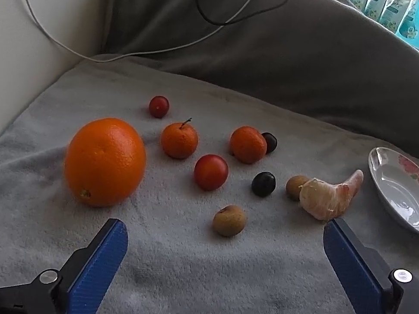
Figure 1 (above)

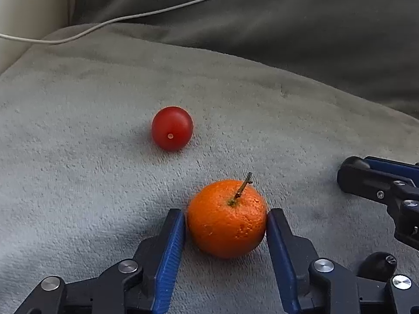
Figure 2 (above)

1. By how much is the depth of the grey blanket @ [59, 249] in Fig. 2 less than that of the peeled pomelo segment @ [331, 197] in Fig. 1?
14.8 cm
